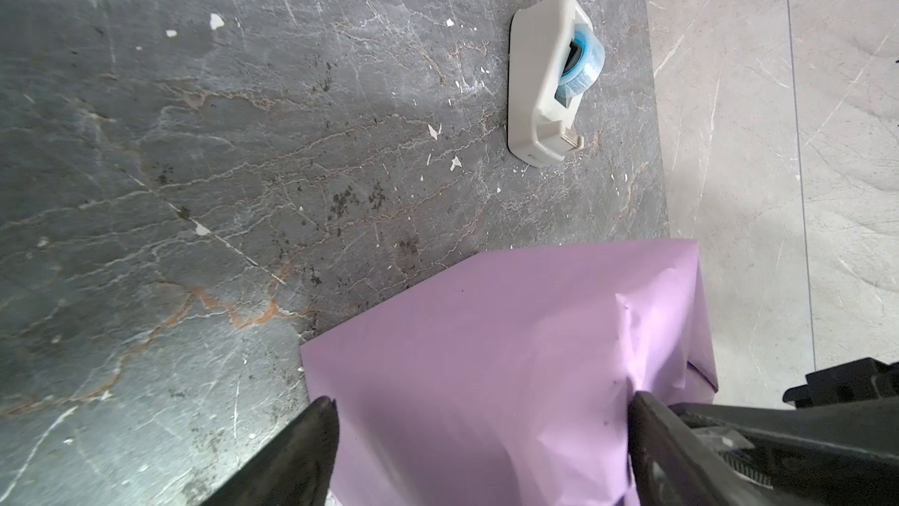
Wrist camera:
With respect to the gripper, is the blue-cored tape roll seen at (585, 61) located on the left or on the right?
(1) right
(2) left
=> 1
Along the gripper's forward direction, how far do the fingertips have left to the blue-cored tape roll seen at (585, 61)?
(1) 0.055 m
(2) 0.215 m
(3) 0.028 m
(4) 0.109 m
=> 2
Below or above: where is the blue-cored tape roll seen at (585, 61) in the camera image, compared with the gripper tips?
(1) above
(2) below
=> 1
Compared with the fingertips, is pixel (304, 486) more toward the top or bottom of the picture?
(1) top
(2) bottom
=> 2
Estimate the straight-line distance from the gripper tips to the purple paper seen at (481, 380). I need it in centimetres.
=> 1.7 cm
